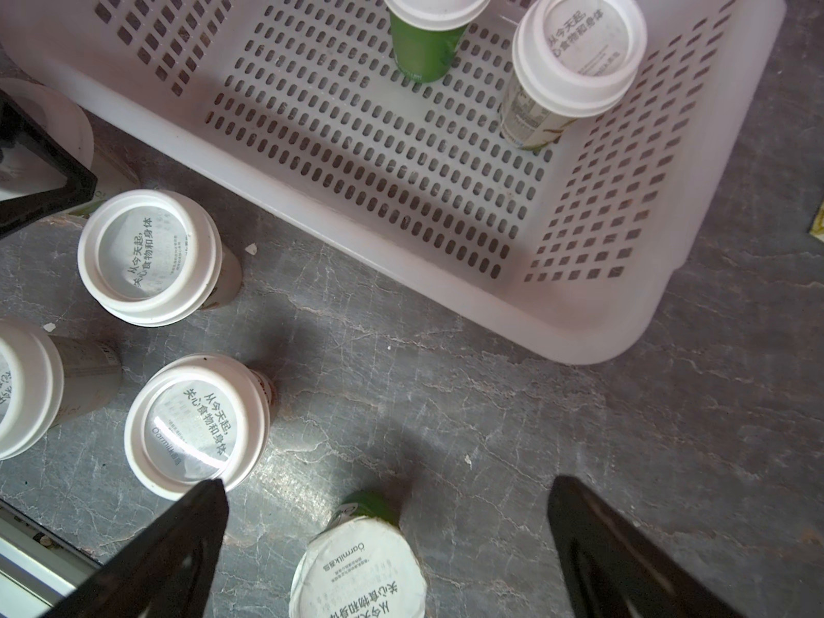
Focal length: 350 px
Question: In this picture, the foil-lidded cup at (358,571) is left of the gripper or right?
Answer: Hmm, left.

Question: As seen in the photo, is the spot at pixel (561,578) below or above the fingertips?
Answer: The spot at pixel (561,578) appears below the fingertips in the photo.

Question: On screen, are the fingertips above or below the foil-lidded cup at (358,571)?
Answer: In the image, the fingertips are above the foil-lidded cup at (358,571).

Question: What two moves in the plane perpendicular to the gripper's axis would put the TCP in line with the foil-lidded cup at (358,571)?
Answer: Shift 1.4 centimetres left and 11.5 centimetres down.

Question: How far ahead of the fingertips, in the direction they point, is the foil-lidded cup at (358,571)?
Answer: Looks like 4.3 centimetres.

